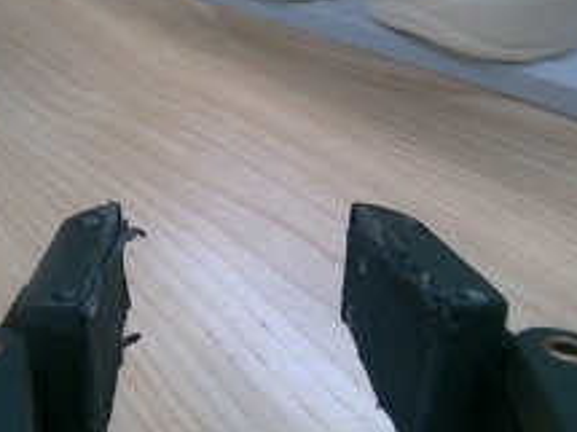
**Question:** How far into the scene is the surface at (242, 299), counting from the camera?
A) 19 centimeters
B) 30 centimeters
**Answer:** A

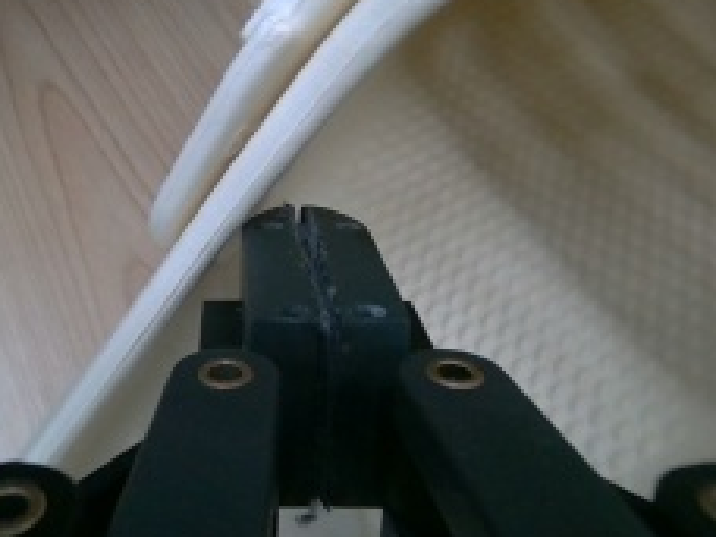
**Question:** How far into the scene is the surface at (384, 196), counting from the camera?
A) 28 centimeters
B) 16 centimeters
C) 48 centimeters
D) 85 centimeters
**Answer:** B

